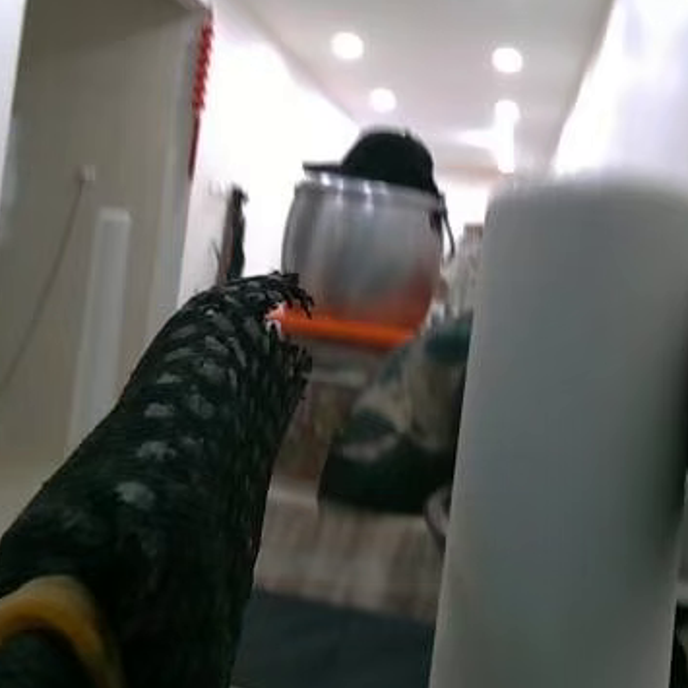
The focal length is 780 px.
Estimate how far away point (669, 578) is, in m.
0.087
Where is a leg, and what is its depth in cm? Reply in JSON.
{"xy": [570, 452], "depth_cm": 8.0}
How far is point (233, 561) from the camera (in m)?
0.066
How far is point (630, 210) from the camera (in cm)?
7.8
